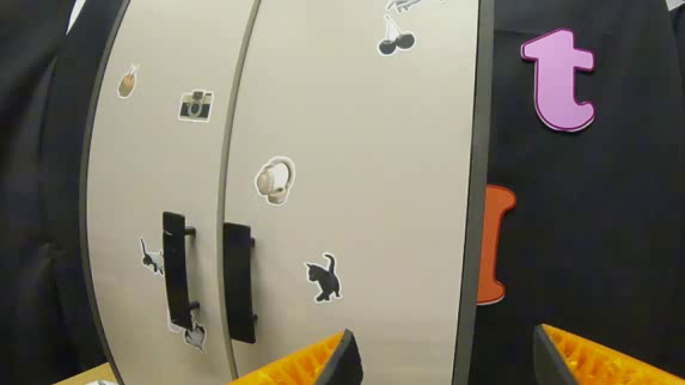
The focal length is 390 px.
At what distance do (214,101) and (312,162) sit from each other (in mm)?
146

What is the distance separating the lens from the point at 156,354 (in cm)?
43.4

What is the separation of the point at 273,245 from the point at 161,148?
0.625ft

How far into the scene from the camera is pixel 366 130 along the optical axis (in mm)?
395

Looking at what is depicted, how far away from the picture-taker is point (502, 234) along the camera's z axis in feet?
2.534

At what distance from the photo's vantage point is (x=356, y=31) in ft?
1.322

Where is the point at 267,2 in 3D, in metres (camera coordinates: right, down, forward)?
(-0.111, -0.266, 0.431)

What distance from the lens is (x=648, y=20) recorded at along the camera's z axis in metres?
0.722

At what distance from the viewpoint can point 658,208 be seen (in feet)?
2.311

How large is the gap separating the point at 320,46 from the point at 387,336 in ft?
1.224

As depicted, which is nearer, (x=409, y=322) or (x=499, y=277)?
(x=409, y=322)

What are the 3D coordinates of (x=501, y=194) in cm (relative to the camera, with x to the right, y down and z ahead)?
(31.8, 0.8, 72.5)

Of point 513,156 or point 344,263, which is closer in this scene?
point 344,263

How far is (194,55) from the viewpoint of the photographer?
0.436m

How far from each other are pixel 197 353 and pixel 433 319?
0.294 meters

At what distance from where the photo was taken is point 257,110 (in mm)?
417

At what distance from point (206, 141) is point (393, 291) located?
0.276 m

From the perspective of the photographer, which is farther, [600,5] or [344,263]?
[600,5]

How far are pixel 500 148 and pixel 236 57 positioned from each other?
0.595 meters

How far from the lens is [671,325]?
0.656m

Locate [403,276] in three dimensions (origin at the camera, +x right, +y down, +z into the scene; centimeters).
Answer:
(6.0, 10.1, 38.9)
